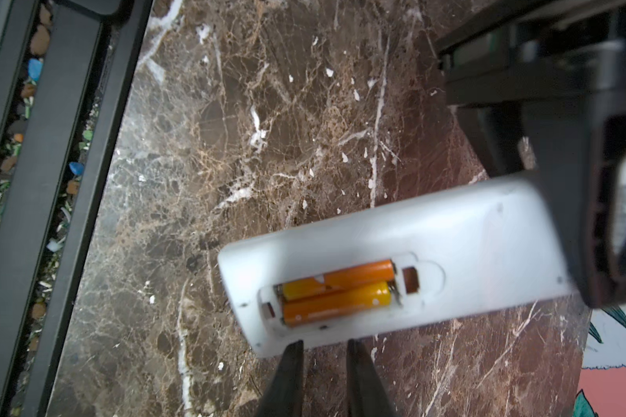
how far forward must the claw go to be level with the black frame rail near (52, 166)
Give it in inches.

3.6

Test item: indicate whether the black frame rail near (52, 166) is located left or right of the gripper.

left

